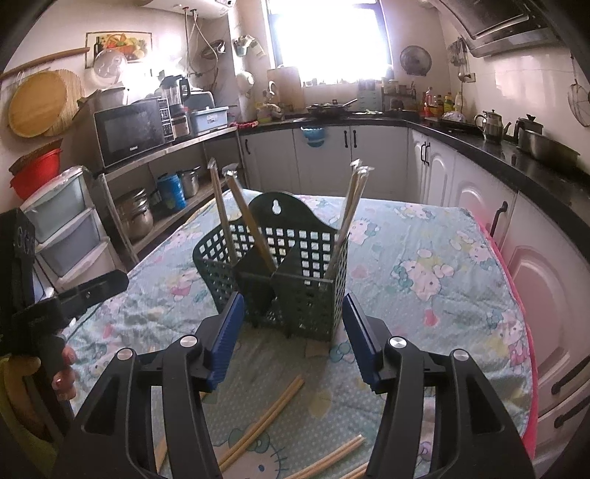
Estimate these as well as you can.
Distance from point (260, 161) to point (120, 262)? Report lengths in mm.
1251
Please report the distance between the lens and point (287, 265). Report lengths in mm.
250
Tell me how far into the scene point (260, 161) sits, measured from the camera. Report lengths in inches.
66.3
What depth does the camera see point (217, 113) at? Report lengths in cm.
137.2
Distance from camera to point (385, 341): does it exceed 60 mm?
Yes.
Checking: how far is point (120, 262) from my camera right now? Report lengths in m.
0.821
